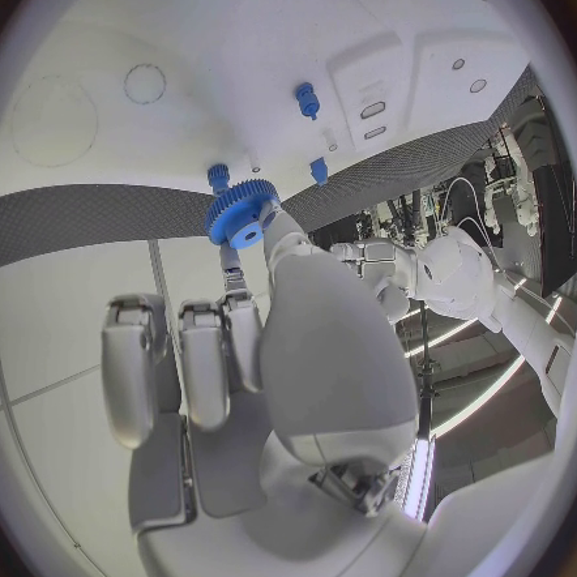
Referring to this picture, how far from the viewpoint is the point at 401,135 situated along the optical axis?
0.160 m

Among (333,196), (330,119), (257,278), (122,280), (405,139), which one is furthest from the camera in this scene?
(257,278)

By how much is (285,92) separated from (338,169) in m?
0.161

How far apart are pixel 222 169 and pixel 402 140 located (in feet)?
0.739

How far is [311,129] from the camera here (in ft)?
0.450

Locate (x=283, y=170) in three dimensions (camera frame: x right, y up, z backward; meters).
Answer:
(-0.005, 0.114, -0.195)

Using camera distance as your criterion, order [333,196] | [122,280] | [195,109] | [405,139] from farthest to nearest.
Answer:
[122,280] > [333,196] > [405,139] > [195,109]

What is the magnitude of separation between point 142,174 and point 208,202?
4.15 inches

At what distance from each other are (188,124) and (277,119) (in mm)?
67

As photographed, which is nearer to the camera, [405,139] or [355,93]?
[355,93]

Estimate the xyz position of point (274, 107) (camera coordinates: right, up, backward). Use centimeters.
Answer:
(-0.9, 10.5, -10.2)

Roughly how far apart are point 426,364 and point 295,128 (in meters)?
0.759

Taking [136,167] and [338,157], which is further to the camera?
[338,157]

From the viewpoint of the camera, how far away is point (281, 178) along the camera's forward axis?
8.34 inches

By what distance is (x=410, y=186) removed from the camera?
40.0 cm

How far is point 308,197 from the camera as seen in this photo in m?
0.314

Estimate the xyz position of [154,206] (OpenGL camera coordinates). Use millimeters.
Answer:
(-153, 75, -159)

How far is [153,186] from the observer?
0.413 ft

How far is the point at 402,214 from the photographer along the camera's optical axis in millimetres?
624

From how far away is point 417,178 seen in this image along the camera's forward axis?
13.81 inches

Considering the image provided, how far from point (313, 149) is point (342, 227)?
1784mm

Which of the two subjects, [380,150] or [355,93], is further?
[380,150]

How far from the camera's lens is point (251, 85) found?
0.256ft
